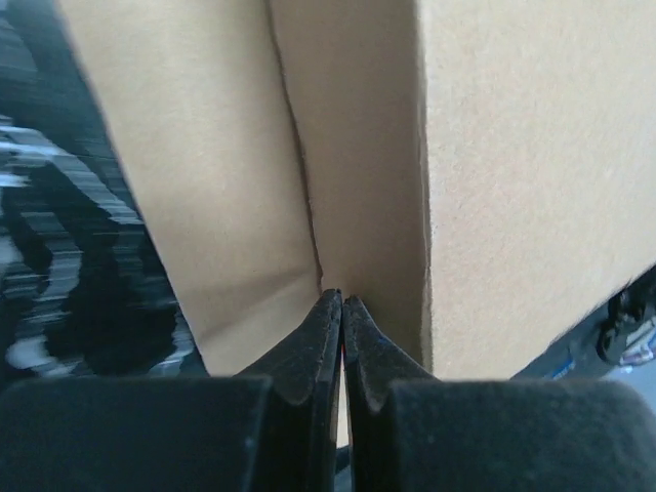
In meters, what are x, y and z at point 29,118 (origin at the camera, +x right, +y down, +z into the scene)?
(-0.071, -0.030, 0.108)

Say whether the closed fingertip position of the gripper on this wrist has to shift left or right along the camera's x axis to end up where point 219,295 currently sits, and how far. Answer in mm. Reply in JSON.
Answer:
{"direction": "left", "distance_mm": 41}

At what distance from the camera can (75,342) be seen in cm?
13.5

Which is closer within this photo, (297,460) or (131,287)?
(297,460)

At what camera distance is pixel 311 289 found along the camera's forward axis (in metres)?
0.173

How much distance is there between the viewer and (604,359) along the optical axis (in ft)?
1.274

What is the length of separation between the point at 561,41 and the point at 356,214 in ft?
0.244

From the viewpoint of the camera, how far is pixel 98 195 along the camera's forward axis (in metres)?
0.122

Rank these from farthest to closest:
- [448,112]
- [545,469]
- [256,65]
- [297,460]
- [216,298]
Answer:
1. [216,298]
2. [256,65]
3. [448,112]
4. [297,460]
5. [545,469]

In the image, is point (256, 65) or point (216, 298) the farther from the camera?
point (216, 298)

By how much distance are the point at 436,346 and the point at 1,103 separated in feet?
0.426

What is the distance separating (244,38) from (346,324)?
8.4cm

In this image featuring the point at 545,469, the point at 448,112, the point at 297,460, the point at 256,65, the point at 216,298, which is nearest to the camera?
the point at 545,469

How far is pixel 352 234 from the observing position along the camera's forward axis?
0.464 feet

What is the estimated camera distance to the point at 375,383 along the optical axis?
0.075 metres

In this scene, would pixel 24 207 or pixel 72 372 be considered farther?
pixel 72 372

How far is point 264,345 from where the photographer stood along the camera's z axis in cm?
17.2

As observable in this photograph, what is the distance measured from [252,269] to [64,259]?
0.056 m

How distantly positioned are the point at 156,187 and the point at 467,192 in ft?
0.287

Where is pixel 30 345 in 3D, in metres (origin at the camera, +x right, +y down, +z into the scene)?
(-0.084, 0.028, 0.128)

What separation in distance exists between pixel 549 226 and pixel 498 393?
0.137 m

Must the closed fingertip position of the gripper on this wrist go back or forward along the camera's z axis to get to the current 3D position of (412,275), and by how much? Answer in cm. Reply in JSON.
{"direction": "back", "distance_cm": 2.4}

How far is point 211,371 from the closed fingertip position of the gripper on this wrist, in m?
0.056

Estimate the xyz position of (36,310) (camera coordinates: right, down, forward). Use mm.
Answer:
(-81, 18, 125)

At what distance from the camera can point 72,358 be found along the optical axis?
0.136 metres

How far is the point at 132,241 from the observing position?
13.2cm

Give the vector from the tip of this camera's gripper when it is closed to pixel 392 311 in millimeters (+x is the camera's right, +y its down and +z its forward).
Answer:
(16, 2, -9)
